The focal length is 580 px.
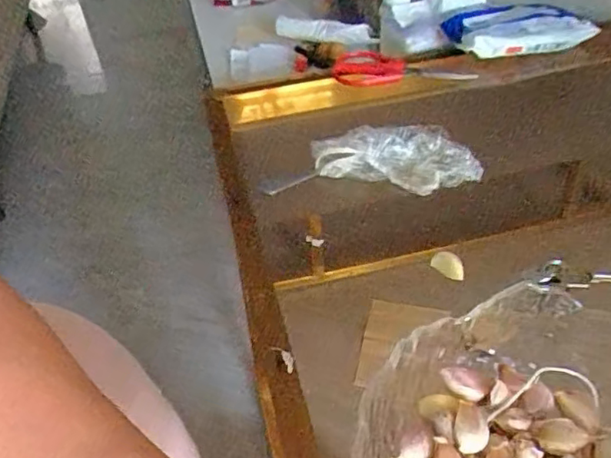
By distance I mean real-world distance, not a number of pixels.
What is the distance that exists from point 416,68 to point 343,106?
107mm

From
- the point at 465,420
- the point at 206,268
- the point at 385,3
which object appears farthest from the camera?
the point at 206,268

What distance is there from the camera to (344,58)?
71.4 cm

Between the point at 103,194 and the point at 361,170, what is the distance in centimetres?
75.2

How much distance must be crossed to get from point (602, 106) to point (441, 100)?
8.47 inches

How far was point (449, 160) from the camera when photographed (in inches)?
21.29

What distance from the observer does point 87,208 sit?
1.161 m

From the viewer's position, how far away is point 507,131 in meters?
0.802

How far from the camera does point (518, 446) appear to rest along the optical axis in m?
0.307

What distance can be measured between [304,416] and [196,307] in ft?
2.047

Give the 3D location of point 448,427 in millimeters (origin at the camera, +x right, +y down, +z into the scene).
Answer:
(78, 108, 313)

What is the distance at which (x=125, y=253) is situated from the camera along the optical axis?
1.071 metres

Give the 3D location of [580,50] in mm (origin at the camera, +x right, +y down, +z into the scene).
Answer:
(336, -218, 701)

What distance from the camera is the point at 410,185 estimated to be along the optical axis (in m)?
0.527

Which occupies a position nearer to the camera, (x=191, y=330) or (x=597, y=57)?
(x=597, y=57)

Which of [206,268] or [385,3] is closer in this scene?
[385,3]

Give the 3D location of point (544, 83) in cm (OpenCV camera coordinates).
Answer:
(30.7, -18.7, 74.0)

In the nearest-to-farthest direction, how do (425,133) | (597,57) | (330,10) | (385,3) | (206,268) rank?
1. (425,133)
2. (597,57)
3. (385,3)
4. (330,10)
5. (206,268)

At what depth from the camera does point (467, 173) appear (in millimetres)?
532

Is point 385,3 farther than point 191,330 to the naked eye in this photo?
No

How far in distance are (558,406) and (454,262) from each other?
137mm

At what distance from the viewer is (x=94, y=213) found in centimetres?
115.5

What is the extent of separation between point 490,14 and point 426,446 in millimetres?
583
